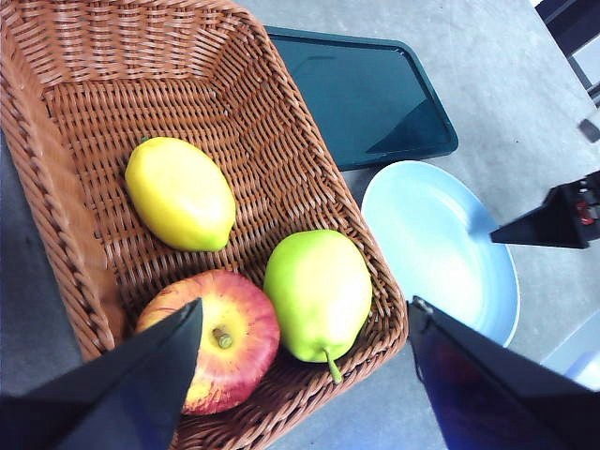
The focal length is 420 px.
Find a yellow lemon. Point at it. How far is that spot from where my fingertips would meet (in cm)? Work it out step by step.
Where the fingertips would meet: pixel (310, 327), depth ≈ 12.3 cm
Yellow lemon: pixel (181, 192), depth ≈ 25.2 cm
Forward = object depth - fingertip depth = 25.2 - 12.3 = 12.9 cm
Right of the fingertips ≈ -7.5 cm
Down from the fingertips ≈ -4.9 cm
Straight-line distance = sqrt(forward^2 + right^2 + down^2) = sqrt(12.9^2 + (-7.5)^2 + (-4.9)^2) = 15.7 cm
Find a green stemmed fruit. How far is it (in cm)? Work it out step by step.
Pixel: (320, 291)
Opposite edges: (264, 275), (367, 320)
Apparent size = sqrt((367 - 264)^2 + (320 - 275)^2) = 112 px
Actual size ≈ 6.9 cm
Distance from the camera = focal length * actual size / apparent size = 420 * 6.9 / 112 = 25.9 cm
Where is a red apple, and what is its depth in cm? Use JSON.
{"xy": [220, 337], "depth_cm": 21.3}
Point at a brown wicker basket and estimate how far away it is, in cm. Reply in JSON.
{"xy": [281, 170], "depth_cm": 33.5}
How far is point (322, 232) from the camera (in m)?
0.278
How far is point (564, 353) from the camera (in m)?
0.482
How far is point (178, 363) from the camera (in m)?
0.094
